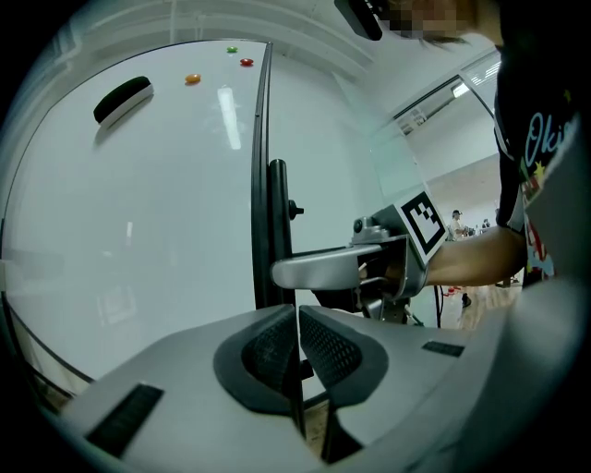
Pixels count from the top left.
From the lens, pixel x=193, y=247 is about 45.4 centimeters away.
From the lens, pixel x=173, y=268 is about 40.6 centimeters away.
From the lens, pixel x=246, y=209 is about 58.0 centimeters away.
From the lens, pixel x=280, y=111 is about 76.5 centimeters away.
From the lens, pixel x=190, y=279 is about 42.8 centimeters away.
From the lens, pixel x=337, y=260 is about 11.6 centimeters away.
